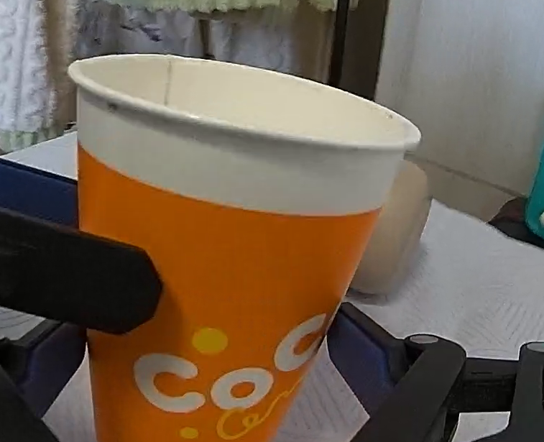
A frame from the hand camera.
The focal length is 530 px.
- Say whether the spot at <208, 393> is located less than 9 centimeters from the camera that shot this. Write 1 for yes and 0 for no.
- 0
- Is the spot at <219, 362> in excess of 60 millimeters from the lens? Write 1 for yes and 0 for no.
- 1
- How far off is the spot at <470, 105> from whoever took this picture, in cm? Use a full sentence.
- The distance between the lens and the spot at <470, 105> is 84.1 centimeters.
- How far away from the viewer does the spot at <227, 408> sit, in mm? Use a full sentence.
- The distance from the camera to the spot at <227, 408> is 126 millimeters.
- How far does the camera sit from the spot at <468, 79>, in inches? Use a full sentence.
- The distance from the camera to the spot at <468, 79> is 32.5 inches.
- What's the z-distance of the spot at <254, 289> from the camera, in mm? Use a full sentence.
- Measured from the camera, the spot at <254, 289> is 110 millimeters away.
